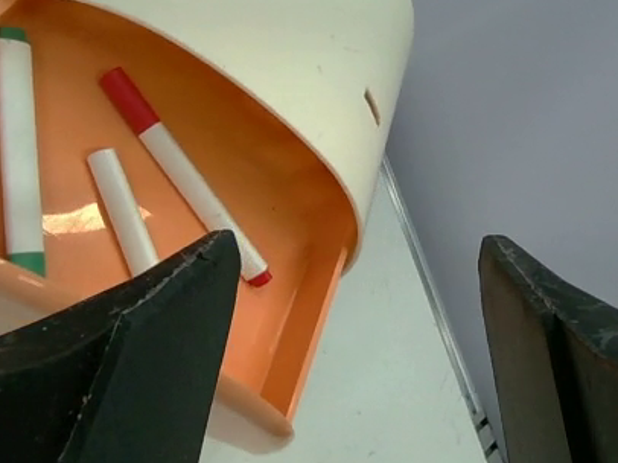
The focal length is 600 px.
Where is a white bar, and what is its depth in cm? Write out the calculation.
Position in the image: (165, 150)
Endpoints: (148, 128), (259, 275)
Size in the image = √((259 - 148)² + (275 - 128)²) = 184 px
Real size ≈ 8.7 cm
Distance from the camera = focal length × real size / size in the image = 600 × 8.7 / 184 = 28.4 cm
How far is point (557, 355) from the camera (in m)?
0.085
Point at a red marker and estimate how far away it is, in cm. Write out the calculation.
Position in the image: (121, 89)
Endpoints: (108, 73), (264, 284)
Size in the image = √((264 - 108)² + (284 - 73)²) = 262 px
Real size ≈ 12.2 cm
Distance from the camera = focal length × real size / size in the image = 600 × 12.2 / 262 = 27.9 cm
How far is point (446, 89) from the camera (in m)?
0.669
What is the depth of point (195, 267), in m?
0.118
